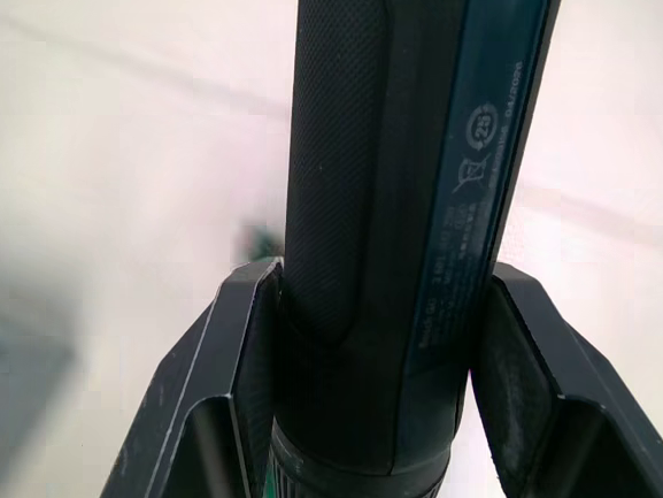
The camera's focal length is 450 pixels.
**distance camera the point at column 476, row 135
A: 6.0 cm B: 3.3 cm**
A

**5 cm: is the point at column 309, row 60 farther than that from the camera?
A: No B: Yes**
B

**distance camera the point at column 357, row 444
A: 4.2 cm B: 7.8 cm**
B

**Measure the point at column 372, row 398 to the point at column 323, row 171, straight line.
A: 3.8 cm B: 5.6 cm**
A

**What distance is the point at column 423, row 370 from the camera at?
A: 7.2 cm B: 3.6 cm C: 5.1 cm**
A

